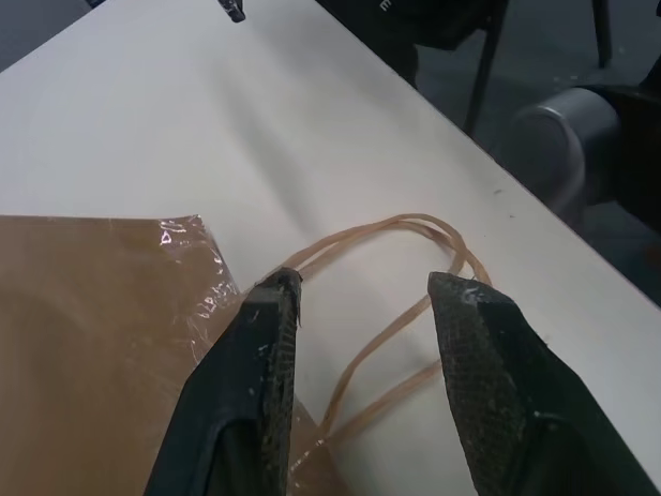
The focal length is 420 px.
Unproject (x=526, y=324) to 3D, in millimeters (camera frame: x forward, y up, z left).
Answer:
(72, -13, -33)

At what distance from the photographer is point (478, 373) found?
7.3cm

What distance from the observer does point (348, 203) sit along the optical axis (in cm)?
20.3

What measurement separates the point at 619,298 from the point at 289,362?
12.7 cm

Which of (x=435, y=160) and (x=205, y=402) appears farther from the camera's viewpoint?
(x=435, y=160)

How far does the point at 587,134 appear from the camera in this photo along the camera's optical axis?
1.025 ft

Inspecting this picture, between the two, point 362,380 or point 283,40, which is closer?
point 362,380

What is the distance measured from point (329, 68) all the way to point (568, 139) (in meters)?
0.188

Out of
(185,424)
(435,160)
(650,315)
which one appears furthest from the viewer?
(435,160)

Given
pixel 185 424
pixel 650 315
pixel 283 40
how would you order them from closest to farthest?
pixel 185 424
pixel 650 315
pixel 283 40

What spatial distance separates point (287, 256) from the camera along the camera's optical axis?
0.197 meters

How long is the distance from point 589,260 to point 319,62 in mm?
197

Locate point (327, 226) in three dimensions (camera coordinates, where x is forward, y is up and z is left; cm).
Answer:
(20.0, 1.0, 0.2)

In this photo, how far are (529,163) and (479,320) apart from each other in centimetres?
31.7

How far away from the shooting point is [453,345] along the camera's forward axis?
85mm

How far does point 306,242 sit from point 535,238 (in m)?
0.097

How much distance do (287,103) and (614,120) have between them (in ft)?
0.808

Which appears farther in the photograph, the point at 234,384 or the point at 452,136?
the point at 452,136

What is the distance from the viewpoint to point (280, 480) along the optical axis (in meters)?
0.070

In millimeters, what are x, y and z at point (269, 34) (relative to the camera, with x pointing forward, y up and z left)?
(303, 154, 44)

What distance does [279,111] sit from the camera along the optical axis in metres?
0.258

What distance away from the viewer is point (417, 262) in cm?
17.4

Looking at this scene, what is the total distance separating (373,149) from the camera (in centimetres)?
21.7
